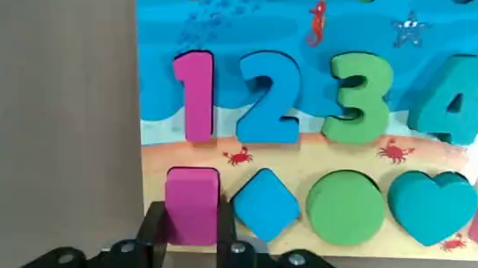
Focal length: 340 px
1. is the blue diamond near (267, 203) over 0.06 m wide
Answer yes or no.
no
